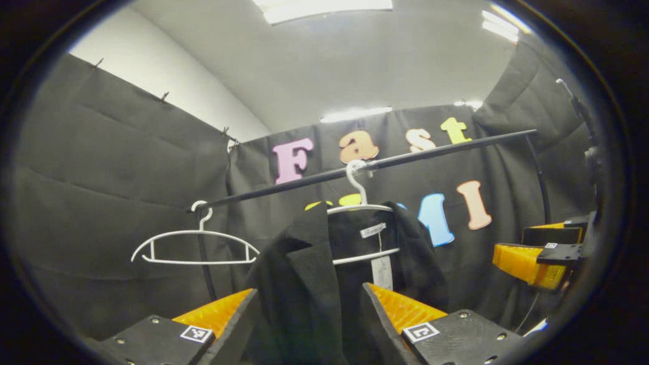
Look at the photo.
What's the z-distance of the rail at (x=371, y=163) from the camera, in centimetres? 38.3 cm.
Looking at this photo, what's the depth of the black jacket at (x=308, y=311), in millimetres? 215 mm.
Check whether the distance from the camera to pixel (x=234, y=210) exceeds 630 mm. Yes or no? Yes.
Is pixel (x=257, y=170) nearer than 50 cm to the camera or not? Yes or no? No.
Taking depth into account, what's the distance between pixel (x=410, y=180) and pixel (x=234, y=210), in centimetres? 106.6 cm.
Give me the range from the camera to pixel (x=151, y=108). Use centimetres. 75.7 cm.
